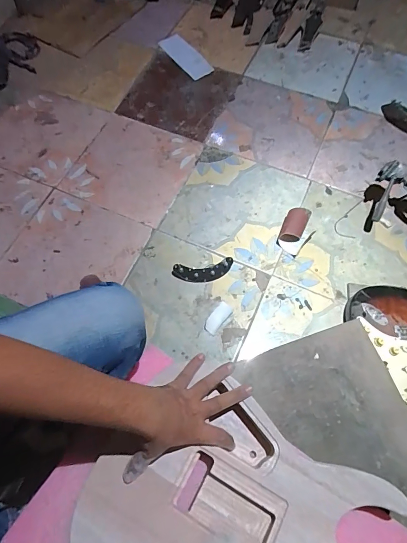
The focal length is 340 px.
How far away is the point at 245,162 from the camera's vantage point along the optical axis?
121.1 centimetres

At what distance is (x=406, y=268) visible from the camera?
104.3 centimetres

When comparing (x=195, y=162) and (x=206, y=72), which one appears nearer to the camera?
(x=195, y=162)

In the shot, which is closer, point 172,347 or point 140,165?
point 172,347

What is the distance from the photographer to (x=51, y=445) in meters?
0.637

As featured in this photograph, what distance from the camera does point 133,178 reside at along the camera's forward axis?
3.912 ft

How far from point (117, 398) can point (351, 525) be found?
1.214ft

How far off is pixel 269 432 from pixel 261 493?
0.073 meters

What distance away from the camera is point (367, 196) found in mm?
1145

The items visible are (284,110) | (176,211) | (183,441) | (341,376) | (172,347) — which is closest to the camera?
(183,441)

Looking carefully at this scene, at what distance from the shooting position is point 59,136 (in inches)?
50.48

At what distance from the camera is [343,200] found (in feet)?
3.752

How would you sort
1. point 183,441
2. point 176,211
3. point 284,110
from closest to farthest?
point 183,441, point 176,211, point 284,110

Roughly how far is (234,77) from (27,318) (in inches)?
51.83

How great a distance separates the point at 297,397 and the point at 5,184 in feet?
3.884

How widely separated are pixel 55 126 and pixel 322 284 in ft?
3.744

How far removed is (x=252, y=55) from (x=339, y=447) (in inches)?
57.52

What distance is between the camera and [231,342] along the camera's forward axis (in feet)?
3.197

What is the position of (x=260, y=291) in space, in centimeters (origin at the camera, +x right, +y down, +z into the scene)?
(17.3, 6.1, 103.0)

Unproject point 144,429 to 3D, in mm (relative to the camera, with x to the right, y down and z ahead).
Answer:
(-64, 172, 371)

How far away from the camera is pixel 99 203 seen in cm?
115.7

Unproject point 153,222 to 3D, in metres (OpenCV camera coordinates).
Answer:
(-0.166, -0.163, 1.125)
